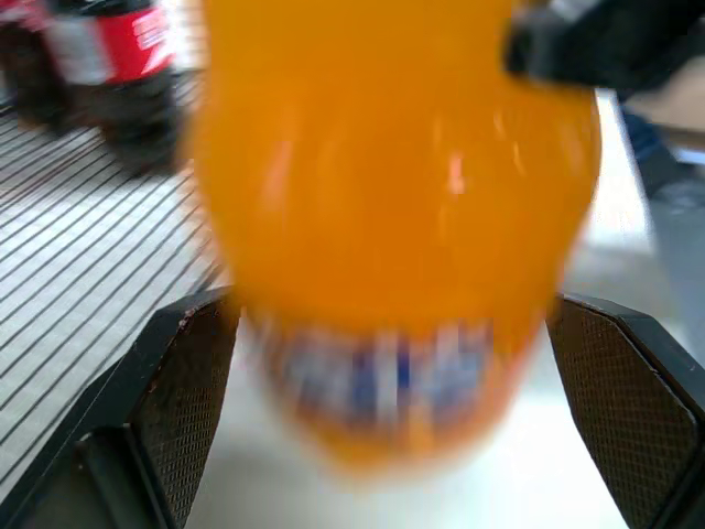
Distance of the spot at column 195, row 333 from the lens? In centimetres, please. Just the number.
7.3
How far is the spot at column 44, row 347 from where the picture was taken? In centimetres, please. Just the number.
19.6
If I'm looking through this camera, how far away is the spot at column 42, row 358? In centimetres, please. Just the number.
19.1
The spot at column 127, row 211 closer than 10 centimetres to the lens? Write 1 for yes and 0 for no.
0
